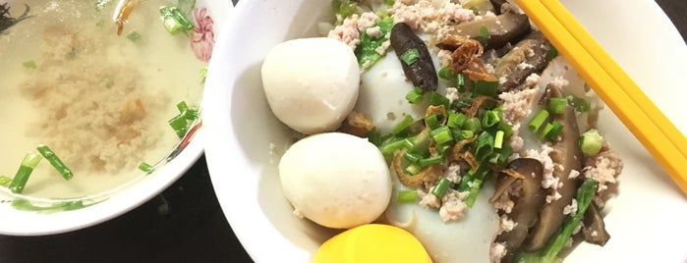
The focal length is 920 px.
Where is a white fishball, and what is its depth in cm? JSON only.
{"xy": [336, 180], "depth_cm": 24.4}
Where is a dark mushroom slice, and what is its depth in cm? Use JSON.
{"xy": [561, 172], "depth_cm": 25.7}
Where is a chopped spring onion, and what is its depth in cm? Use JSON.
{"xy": [25, 172], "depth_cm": 29.2}
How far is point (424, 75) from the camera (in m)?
0.26
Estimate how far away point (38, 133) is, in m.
0.31
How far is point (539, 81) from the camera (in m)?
0.26
